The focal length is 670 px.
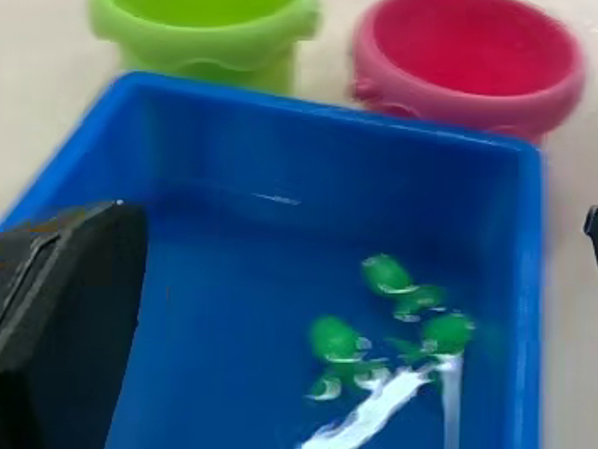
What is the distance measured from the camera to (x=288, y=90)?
344 millimetres

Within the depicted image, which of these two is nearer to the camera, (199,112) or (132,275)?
(132,275)

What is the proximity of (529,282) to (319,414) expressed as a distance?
9.3cm

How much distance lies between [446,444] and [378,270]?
3.32 inches

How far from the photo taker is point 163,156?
320 millimetres

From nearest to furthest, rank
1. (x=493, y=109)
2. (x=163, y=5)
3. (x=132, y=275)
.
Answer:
1. (x=132, y=275)
2. (x=493, y=109)
3. (x=163, y=5)

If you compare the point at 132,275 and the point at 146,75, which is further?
the point at 146,75

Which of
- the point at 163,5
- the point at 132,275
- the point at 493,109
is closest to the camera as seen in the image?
the point at 132,275

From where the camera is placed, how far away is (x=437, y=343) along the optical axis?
274 millimetres

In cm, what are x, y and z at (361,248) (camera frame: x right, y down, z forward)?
(3.0, 1.1, 31.4)

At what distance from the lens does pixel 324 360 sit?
0.267 meters

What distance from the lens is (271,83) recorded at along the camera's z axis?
1.096 ft

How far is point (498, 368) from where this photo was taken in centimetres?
21.5

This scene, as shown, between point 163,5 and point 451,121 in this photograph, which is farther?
point 163,5

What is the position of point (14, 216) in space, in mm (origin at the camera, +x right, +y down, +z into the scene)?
(-99, -3, 236)

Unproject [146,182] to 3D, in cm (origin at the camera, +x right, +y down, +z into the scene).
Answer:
(-7.2, -2.0, 32.2)

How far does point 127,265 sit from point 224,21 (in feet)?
1.070

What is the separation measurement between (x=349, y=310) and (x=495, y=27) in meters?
0.183

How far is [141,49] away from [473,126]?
155mm

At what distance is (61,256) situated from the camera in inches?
2.82

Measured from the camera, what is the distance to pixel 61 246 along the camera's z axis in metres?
0.073

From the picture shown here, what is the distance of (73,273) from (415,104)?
242mm

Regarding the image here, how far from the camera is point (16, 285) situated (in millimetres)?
67
